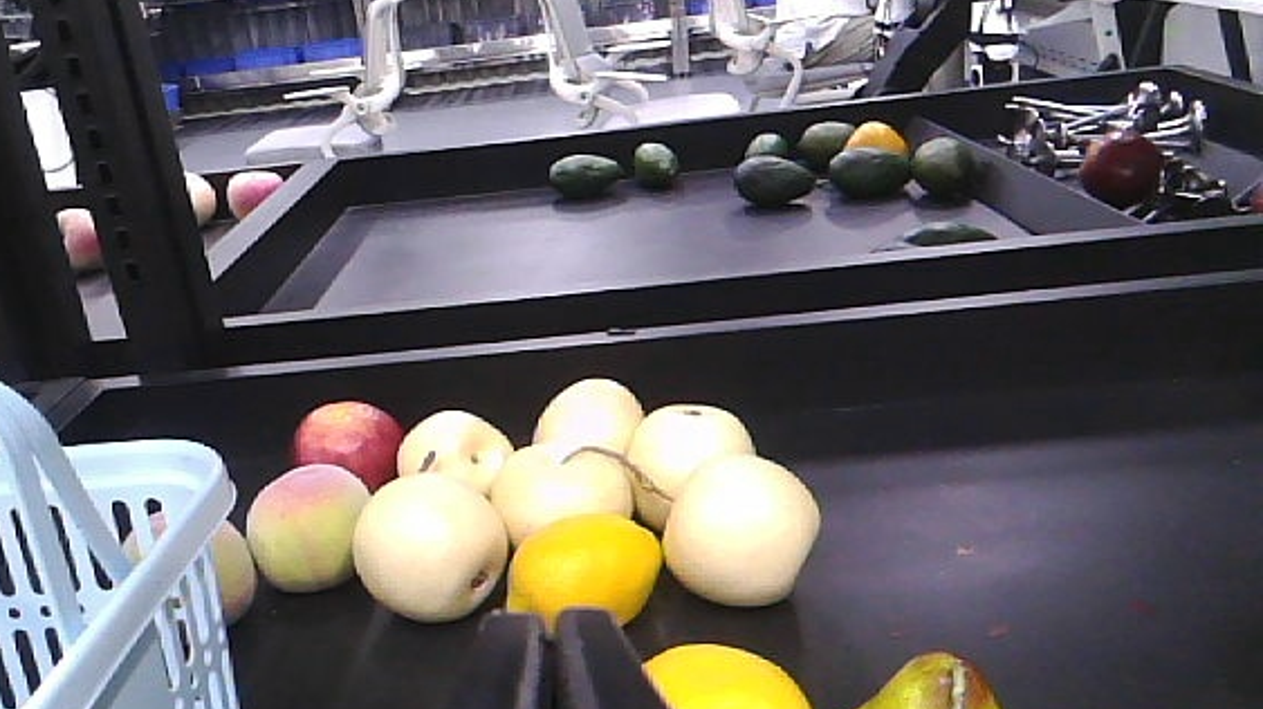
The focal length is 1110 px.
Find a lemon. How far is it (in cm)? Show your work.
Location: (586, 562)
Edge pixels: (507, 572), (661, 567)
Size in the image = √((661 − 507)² + (572 − 567)²) = 154 px
True size ≈ 8.2 cm
Depth = focal length × true size / size in the image = 1110 × 8.2 / 154 = 59.1 cm
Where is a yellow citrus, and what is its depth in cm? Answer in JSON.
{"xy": [876, 135], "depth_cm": 134.8}
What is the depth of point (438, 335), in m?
0.918
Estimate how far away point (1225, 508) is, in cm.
63.7
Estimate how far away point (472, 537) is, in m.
0.600
